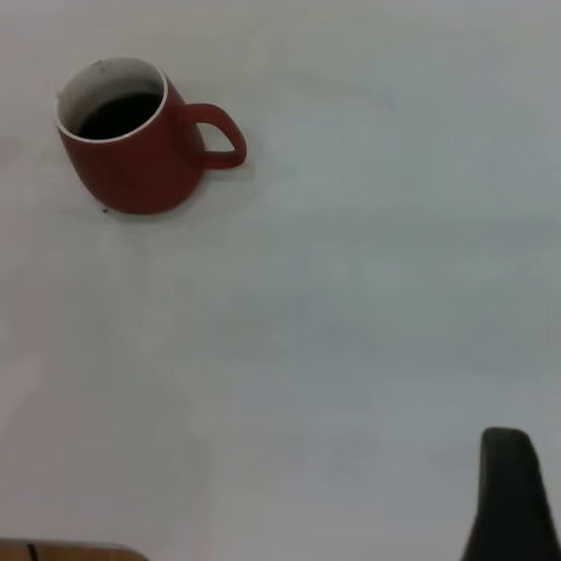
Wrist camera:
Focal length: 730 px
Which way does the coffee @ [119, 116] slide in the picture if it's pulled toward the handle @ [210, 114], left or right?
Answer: Right
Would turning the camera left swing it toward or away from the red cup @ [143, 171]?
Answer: Toward
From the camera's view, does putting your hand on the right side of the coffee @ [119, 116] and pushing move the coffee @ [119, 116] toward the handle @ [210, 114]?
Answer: No
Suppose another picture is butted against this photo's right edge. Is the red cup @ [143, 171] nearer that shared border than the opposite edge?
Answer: No
